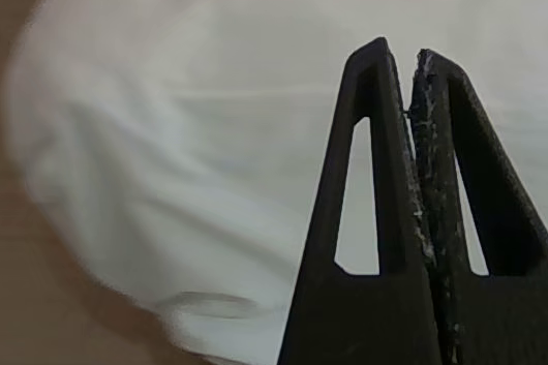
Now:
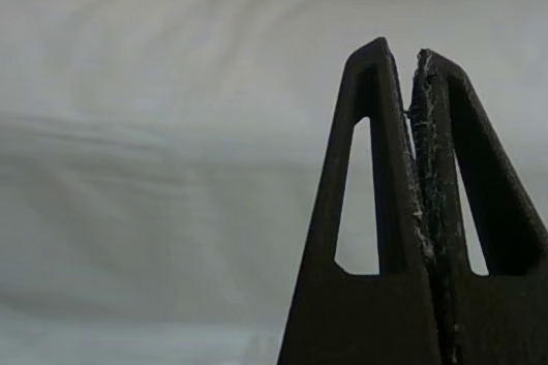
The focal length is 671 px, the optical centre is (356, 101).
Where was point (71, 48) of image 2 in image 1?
[470, 34]
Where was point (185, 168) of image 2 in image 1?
out of view
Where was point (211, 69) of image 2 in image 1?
out of view
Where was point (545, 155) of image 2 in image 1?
out of view
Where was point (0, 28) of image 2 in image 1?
[388, 14]
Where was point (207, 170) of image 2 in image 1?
out of view
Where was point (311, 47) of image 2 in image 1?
out of view
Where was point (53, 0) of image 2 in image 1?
out of view
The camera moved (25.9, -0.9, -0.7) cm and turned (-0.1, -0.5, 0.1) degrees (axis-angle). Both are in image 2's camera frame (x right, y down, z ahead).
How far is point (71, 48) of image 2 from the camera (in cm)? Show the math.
Same point in image 1: (470, 34)
Lens distortion: small
Corrected for the turn = (470, 34) rotated by (0.1, 0.5, -0.1) degrees = (476, 33)
Shift in x = 476 − 71 = 405 px
Pixels from centre = 476 − 356 = 120 px
Depth = (focal length × move right − pixels from centre × move ahead) ÷ shift = (671 × 25.9 − 120 × (-0.7)) ÷ 405 = (17378.9 − (-84)) ÷ 405 = 17462.9 ÷ 405 = 43.1 cm
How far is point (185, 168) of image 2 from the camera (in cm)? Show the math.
Same point in image 1: out of view, so can't triangulate
Estimated depth ≈ 41.6 cm
